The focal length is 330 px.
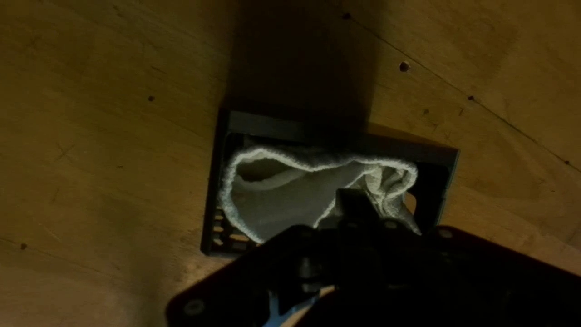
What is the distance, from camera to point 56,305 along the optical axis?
0.309m

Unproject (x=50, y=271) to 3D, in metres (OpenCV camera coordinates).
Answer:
(-0.217, 0.096, 0.300)

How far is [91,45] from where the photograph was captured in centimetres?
26.0

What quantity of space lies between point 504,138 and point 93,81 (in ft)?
1.250

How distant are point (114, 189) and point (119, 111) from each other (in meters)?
0.068

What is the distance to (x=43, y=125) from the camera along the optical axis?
269 millimetres

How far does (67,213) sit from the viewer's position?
0.950 ft

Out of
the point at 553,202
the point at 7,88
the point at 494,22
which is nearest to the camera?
the point at 7,88

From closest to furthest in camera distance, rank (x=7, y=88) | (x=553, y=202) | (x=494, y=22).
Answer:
1. (x=7, y=88)
2. (x=494, y=22)
3. (x=553, y=202)

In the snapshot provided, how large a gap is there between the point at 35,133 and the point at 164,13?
0.468 feet

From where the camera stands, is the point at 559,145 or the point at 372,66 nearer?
the point at 372,66

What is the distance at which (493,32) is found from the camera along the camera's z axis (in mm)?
305

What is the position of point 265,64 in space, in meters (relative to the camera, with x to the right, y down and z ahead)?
(-0.022, -0.086, 0.282)

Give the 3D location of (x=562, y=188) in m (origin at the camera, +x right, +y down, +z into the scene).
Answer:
(0.295, 0.025, 0.364)

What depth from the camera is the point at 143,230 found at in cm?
30.3

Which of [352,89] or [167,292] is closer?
[352,89]

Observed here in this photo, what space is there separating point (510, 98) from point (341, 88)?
0.172m

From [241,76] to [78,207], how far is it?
0.182 m

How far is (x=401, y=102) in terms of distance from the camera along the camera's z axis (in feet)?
1.012

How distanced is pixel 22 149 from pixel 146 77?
0.117m

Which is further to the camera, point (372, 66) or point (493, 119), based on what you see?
point (493, 119)

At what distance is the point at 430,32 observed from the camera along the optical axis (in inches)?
11.63

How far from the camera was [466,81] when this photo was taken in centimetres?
31.3
